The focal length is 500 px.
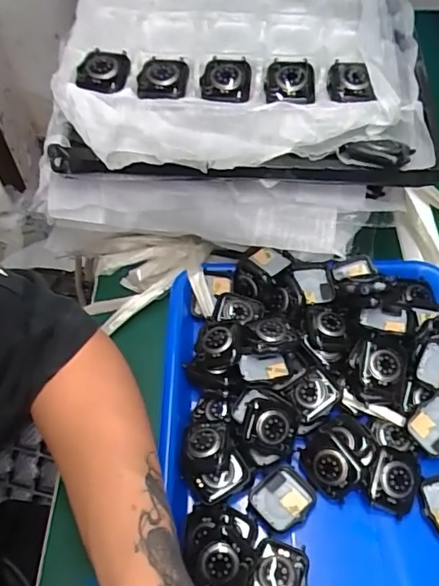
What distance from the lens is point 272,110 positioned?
0.39m

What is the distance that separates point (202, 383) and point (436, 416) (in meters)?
0.18

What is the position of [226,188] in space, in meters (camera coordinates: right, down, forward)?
(0.006, -0.083, 0.414)

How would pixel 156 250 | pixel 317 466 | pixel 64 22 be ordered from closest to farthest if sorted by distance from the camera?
pixel 317 466, pixel 156 250, pixel 64 22

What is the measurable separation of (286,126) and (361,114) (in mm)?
55

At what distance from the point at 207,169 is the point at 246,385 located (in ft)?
0.55

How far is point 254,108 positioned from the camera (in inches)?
15.31

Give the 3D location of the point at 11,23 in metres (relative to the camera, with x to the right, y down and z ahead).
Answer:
(-0.575, -0.743, 1.472)

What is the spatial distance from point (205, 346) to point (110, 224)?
138mm

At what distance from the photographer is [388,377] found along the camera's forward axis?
1.224 ft

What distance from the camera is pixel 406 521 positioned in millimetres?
343

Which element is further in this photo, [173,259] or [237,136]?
[173,259]

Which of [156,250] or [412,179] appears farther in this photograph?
[156,250]

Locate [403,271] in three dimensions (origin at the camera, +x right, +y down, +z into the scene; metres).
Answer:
(0.166, -0.019, 0.454)

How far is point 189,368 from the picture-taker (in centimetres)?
40.2

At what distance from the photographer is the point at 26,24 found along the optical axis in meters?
1.44

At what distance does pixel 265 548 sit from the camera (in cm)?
33.0

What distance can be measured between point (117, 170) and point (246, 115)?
0.11 m

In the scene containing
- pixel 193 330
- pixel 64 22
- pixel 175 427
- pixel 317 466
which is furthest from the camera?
pixel 64 22

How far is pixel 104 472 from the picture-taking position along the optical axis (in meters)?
0.27

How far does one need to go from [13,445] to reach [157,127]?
0.68m

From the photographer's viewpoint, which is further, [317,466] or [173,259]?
[173,259]

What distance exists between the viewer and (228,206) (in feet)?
1.39
